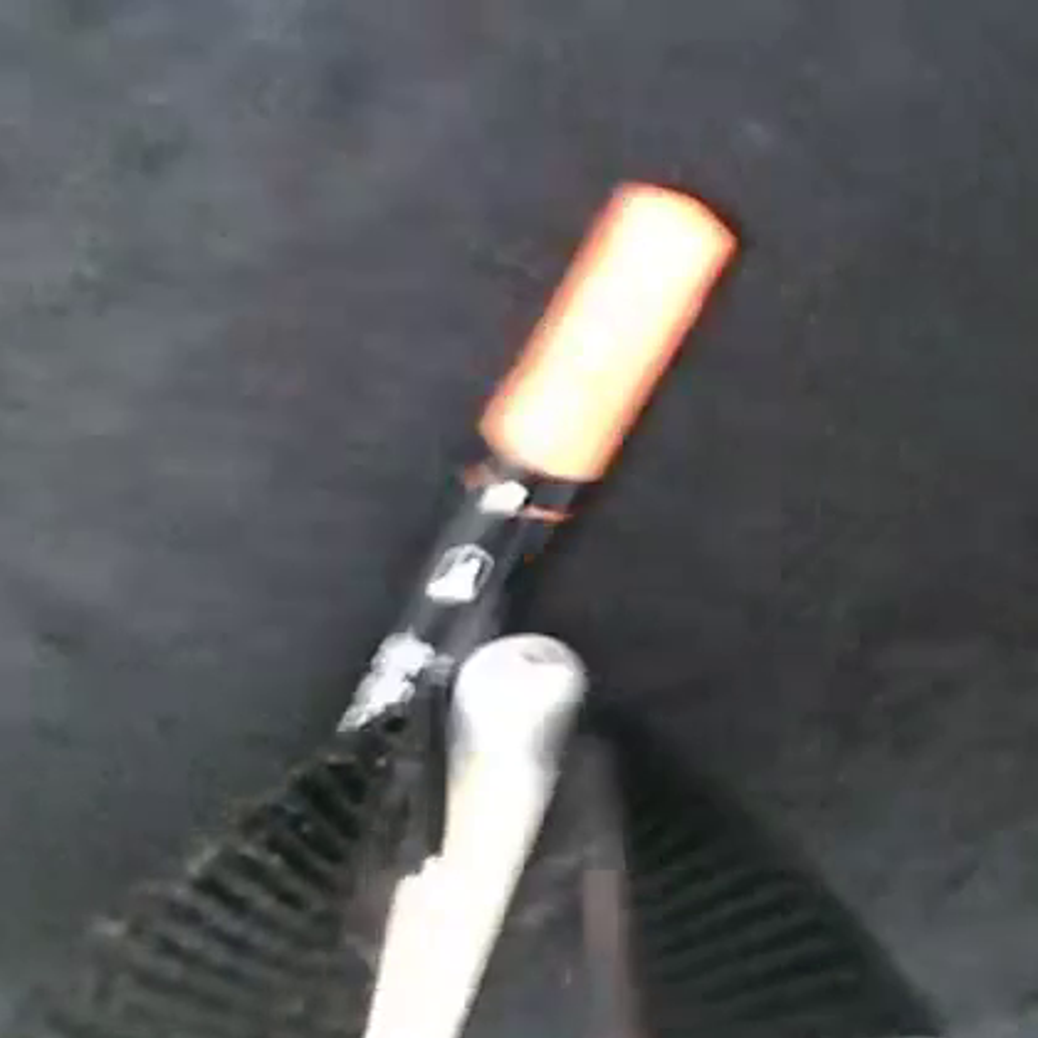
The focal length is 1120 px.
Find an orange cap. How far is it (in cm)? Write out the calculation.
Location: (628, 297)
Edge pixels: (530, 467), (688, 196)
Apparent size = sqrt((688 - 530)**2 + (467 - 196)**2) = 314 px
True size ~ 2.8 cm
Depth = focal length * true size / apparent size = 1120 * 2.8 / 314 = 10.0 cm
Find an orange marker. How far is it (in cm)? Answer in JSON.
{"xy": [557, 421], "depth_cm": 10.6}
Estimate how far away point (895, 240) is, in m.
0.10
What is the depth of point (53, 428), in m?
0.11
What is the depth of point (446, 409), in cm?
10.9
